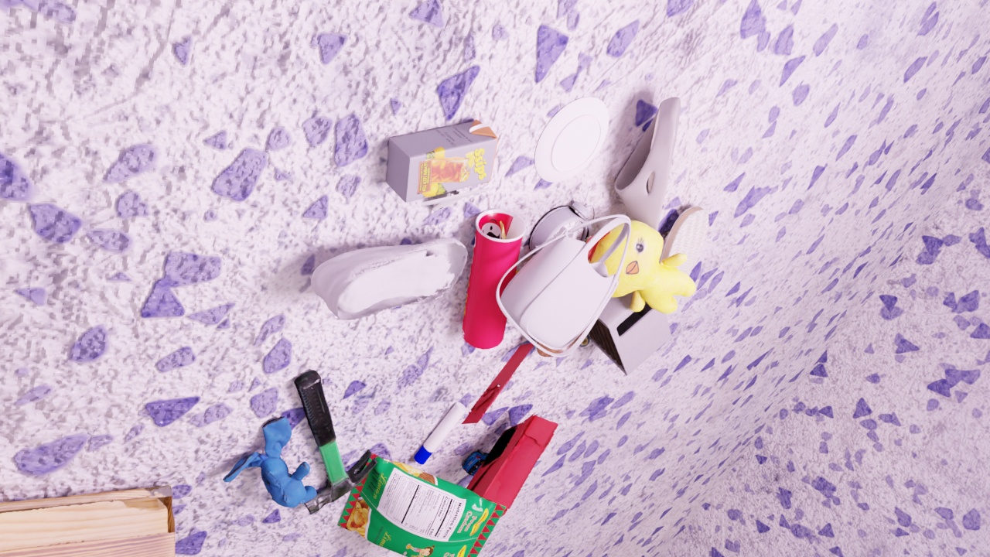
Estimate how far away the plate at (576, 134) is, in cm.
100.4
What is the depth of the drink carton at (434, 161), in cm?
84.5
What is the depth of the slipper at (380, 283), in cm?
90.2
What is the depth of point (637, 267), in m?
1.10
